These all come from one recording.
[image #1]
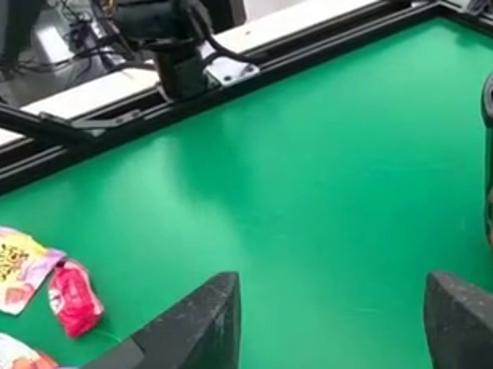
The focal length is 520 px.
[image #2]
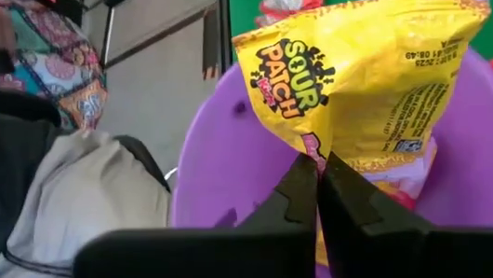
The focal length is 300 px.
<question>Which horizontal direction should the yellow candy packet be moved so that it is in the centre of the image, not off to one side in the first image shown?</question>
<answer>right</answer>
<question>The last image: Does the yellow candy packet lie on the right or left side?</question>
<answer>right</answer>
